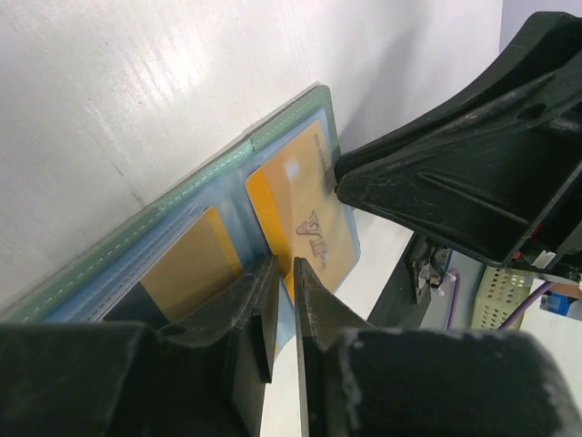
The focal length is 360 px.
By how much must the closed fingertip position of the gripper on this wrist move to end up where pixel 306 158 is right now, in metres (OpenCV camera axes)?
(0.009, -0.042, 0.002)

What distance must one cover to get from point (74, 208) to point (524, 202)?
0.158 meters

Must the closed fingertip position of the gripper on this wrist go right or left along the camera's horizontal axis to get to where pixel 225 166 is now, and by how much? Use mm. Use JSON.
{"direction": "left", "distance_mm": 19}

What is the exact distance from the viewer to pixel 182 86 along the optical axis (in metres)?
0.107

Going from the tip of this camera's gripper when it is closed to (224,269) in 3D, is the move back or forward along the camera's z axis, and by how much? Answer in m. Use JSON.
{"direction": "back", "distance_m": 0.024}

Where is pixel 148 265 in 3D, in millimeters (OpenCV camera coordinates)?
(-42, 13, 102)

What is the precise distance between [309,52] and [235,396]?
137 mm

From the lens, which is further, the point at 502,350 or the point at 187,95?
the point at 187,95

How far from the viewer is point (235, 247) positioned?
0.128 meters

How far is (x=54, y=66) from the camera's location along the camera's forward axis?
0.264 feet

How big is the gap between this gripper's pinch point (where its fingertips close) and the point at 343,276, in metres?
0.059

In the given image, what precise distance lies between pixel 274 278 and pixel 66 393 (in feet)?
0.338

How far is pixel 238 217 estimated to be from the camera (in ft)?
0.416

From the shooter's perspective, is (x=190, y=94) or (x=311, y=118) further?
(x=311, y=118)

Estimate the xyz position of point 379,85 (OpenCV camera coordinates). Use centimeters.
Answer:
(5.0, -7.9, 21.0)

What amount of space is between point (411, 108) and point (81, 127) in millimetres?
226

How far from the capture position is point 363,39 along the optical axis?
18.5 cm

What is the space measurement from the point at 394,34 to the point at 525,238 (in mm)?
142

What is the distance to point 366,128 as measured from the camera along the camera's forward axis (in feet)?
0.679

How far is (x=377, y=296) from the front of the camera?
0.281 metres

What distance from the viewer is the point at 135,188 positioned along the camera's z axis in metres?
0.101

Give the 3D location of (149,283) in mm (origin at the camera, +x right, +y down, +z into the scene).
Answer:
(-42, 19, 103)

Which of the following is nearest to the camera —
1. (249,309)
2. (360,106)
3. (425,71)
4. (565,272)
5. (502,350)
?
(502,350)

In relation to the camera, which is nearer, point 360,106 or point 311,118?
point 311,118

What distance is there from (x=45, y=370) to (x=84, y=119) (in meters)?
0.075

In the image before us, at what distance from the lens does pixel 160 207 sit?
0.105 meters

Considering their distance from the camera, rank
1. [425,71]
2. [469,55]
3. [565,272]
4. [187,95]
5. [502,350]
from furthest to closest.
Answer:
[469,55] → [425,71] → [565,272] → [187,95] → [502,350]
